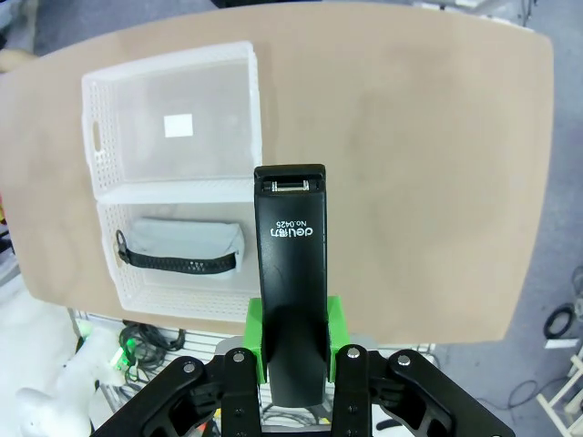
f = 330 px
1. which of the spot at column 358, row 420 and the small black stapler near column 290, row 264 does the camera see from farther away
the small black stapler near column 290, row 264
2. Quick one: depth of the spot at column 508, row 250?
19.9 inches
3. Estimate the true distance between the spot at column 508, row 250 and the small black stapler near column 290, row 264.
21.6 inches
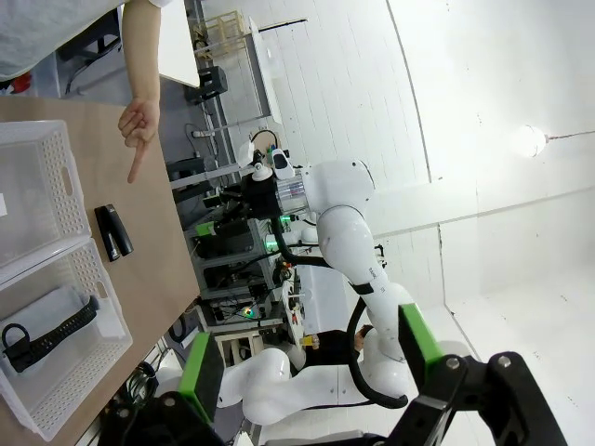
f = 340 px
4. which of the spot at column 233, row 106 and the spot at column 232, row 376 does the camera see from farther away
the spot at column 233, row 106
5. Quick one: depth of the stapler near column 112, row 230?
24.9 inches
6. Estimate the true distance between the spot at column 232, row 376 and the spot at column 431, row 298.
167.6 inches
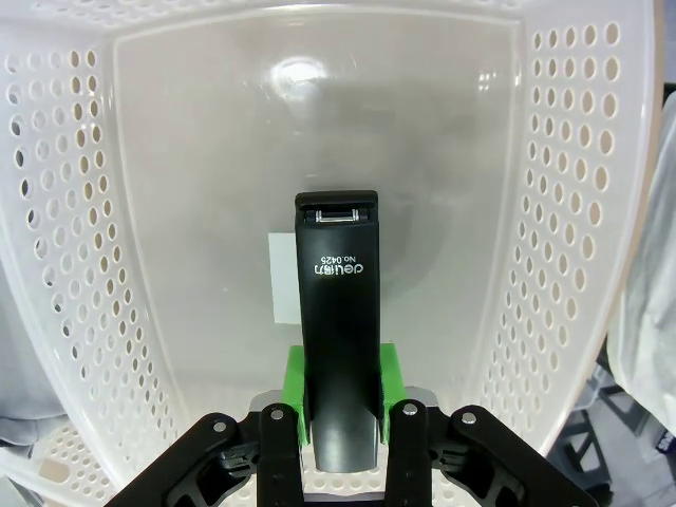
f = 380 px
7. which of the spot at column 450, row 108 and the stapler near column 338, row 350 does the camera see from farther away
the spot at column 450, row 108
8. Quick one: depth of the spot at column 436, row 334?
7.7 inches
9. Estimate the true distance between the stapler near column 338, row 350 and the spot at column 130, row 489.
3.1 inches
